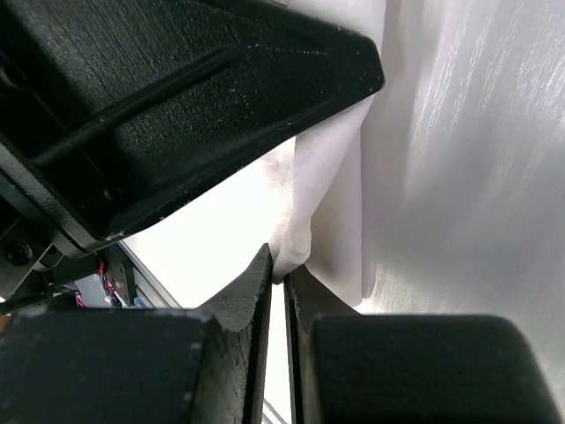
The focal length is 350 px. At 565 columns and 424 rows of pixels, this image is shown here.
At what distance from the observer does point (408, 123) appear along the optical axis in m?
0.108

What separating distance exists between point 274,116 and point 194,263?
0.199 metres

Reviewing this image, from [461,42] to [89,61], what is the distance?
0.299 ft

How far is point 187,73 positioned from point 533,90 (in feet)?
0.268

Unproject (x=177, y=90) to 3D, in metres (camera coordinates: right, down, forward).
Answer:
(-0.024, -0.027, 0.078)

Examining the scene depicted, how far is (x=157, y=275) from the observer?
1.103 ft

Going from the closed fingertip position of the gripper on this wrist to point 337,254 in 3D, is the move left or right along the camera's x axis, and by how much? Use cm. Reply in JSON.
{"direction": "right", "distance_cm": 2.5}

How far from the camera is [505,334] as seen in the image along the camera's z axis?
0.033m

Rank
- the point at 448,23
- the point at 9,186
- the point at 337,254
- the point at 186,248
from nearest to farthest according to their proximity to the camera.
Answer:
the point at 9,186 < the point at 448,23 < the point at 337,254 < the point at 186,248

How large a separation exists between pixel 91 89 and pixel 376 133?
8.5cm

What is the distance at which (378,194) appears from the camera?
12.3 cm

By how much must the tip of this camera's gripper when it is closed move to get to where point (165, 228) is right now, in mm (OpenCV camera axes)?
(-95, -4, 136)

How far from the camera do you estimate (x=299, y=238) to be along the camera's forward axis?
0.126 meters

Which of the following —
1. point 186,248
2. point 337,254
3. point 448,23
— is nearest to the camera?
point 448,23

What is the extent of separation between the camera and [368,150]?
0.121 metres

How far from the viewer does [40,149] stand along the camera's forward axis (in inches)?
2.87

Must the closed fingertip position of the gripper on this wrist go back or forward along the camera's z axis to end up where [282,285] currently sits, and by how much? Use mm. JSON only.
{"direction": "forward", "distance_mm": 34}

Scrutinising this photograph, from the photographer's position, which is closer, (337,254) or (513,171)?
(513,171)

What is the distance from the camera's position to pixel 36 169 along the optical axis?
0.071 meters

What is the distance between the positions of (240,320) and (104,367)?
0.043m

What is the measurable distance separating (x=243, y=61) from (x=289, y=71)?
1.1 cm

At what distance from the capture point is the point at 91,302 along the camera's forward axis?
0.652 meters

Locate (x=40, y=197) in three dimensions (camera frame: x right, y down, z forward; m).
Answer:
(-0.052, -0.003, 0.073)

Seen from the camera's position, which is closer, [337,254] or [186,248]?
[337,254]

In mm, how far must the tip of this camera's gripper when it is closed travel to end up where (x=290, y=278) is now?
36

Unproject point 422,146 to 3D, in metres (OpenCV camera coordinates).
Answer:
(0.043, -0.020, 0.107)
